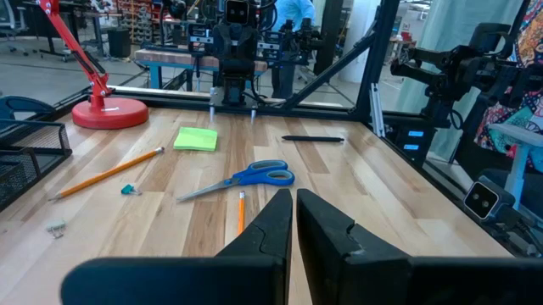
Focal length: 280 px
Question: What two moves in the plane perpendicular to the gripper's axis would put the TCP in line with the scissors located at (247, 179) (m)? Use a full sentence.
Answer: The in-plane displacement from the gripper axis to the scissors located at (247, 179) amounts to 0.052 m left and 0.126 m down.

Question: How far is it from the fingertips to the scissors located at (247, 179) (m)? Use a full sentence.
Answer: The straight-line distance between the gripper tips and the scissors located at (247, 179) is 0.323 m.

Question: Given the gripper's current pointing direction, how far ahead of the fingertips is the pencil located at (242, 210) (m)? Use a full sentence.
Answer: In the pointing direction, the distance still to close between the jaws and the pencil located at (242, 210) is 0.220 m.

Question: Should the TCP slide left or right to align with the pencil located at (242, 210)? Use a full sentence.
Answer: The pencil located at (242, 210) is positioned to the gripper's left.

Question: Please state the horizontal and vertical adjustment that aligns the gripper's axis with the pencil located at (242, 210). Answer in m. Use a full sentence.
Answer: The in-plane displacement from the gripper axis to the pencil located at (242, 210) amounts to 0.052 m left and 0.138 m down.

